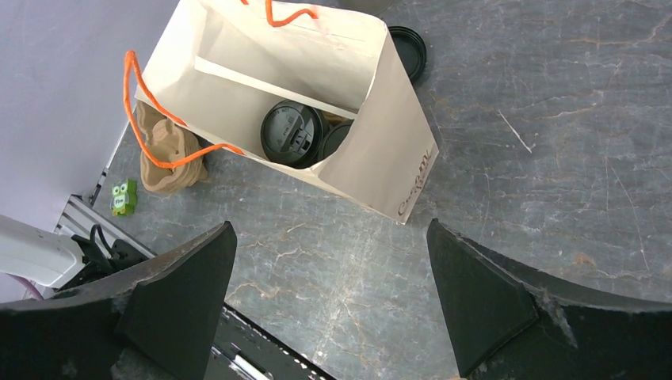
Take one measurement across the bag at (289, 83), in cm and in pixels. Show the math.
Actual span ≈ 29.4 cm
Edge pixels: (162, 36), (432, 136)
Apparent span = √((432 − 162)² + (136 − 36)²) = 288 px
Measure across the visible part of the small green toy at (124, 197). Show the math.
Actual span ≈ 6.9 cm
Edge pixels: (124, 181), (124, 215)
Apparent span = 215 − 181 = 34 px
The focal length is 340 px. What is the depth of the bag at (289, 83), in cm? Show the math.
Distance from the camera = focal length × actual span ÷ apparent span = 340 × 29.4 ÷ 288 = 34.7 cm
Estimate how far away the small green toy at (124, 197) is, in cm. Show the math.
Distance from the camera = focal length × actual span ÷ apparent span = 340 × 6.9 ÷ 34 = 69.0 cm
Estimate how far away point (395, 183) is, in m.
0.355
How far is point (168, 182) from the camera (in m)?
0.559
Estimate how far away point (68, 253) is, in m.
0.492
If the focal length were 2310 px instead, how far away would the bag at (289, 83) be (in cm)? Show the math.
Distance from the camera = focal length × actual span ÷ apparent span = 2310 × 29.4 ÷ 288 = 235.8 cm
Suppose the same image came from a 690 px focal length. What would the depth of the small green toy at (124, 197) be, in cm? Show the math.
Distance from the camera = focal length × actual span ÷ apparent span = 690 × 6.9 ÷ 34 = 140.0 cm
